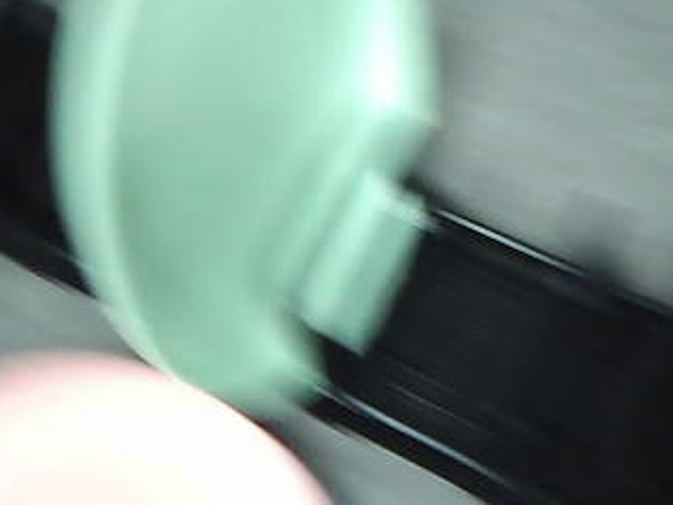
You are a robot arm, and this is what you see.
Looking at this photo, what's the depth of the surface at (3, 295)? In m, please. approx. 0.435 m
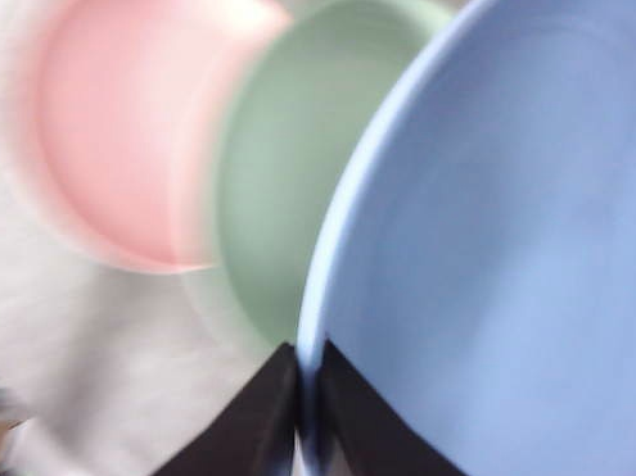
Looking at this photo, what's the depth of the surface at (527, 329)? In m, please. approx. 0.191 m
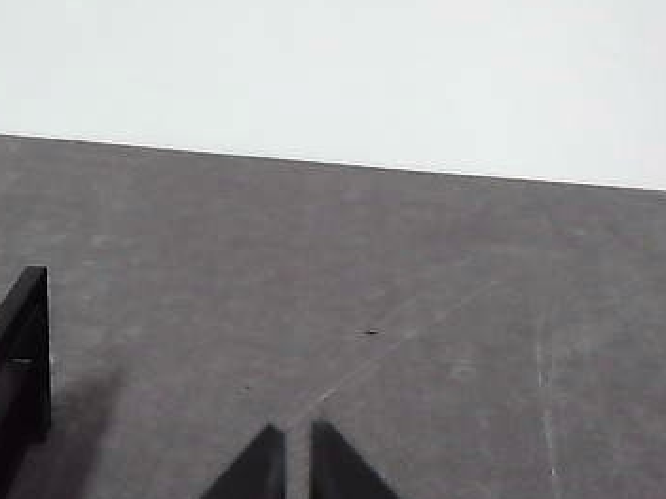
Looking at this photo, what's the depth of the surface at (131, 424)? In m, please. approx. 0.376 m
